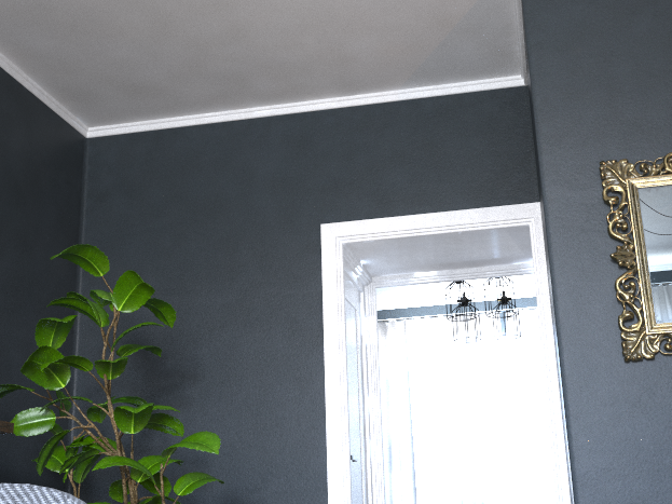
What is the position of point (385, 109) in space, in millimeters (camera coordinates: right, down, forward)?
(269, -771, 5151)

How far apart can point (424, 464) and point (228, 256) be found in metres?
4.59

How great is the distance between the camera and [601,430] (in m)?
3.36

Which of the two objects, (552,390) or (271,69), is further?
(271,69)

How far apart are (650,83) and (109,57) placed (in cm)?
258

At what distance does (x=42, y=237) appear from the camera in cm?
494

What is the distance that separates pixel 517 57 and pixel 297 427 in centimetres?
217

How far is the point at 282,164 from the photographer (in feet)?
17.1

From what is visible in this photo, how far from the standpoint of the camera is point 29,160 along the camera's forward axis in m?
4.88

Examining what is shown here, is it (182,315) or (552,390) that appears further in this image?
(182,315)

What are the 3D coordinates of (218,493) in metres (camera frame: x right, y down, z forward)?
(-0.58, 1.19, 4.77)

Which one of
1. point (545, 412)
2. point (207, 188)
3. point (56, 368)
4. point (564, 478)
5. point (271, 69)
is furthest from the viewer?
point (545, 412)

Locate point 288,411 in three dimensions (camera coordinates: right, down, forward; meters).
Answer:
(-0.23, 0.80, 4.81)

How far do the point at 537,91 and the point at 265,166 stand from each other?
1.88 metres

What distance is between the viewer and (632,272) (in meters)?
3.45

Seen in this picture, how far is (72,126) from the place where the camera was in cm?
536

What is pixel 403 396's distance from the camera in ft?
30.6

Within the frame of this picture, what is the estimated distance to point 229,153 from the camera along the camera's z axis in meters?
5.29

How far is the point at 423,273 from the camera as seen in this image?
19.0ft

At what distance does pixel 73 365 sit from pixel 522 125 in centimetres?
255

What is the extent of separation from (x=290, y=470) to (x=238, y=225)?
1.32 meters

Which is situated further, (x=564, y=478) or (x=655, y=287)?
(x=564, y=478)

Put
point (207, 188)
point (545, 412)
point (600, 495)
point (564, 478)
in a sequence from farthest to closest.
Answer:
point (545, 412) > point (207, 188) > point (564, 478) > point (600, 495)
